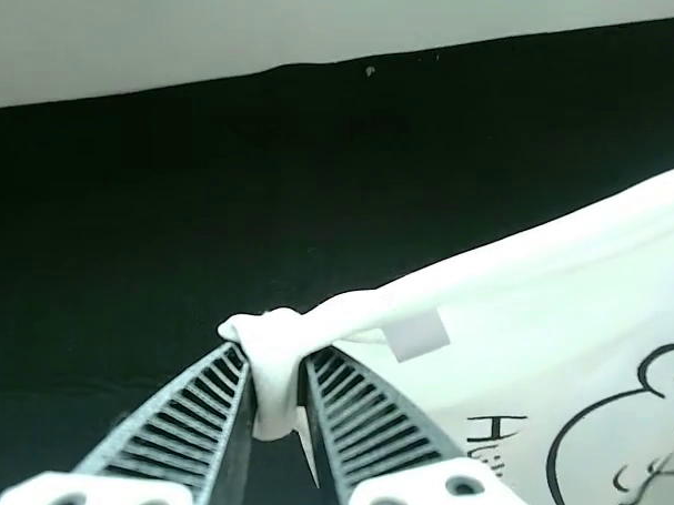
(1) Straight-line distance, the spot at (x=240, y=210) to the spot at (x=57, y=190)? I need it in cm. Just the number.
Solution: 18.6
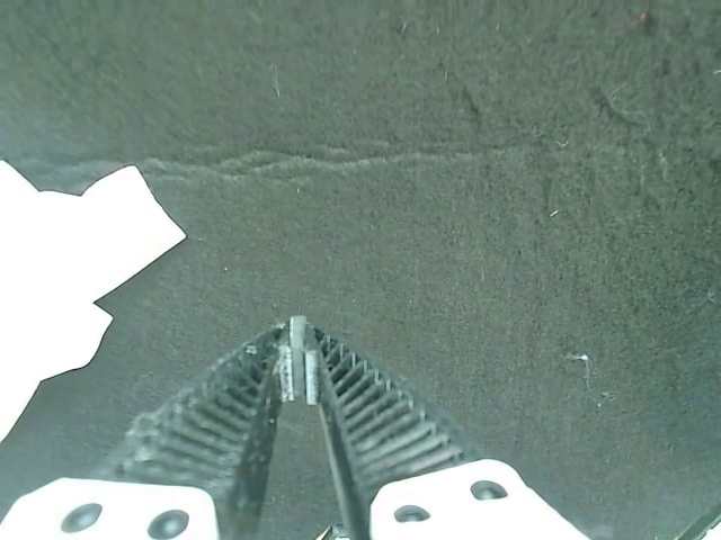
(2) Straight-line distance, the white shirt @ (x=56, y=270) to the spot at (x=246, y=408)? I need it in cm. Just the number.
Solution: 16.2
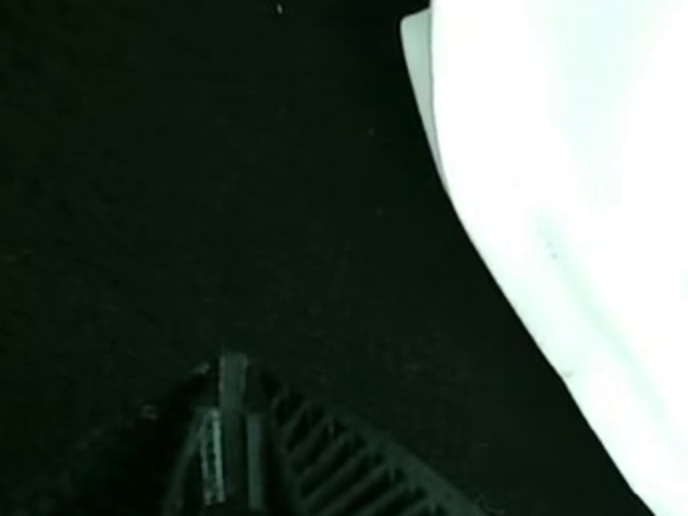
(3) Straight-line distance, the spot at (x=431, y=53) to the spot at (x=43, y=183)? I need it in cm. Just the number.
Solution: 7.7
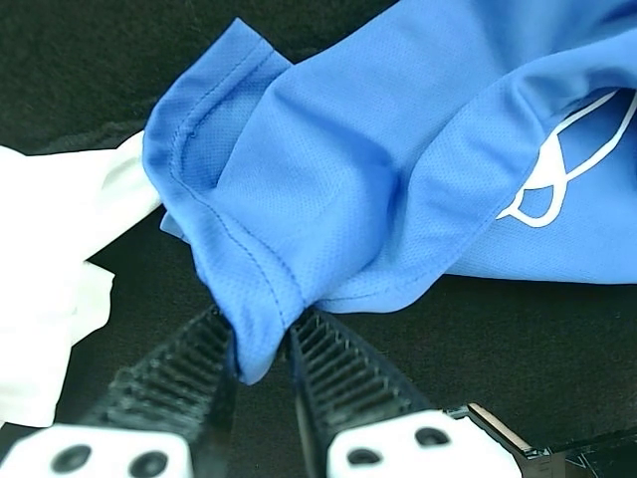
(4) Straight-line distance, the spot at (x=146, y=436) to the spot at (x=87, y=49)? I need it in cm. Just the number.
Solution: 18.1
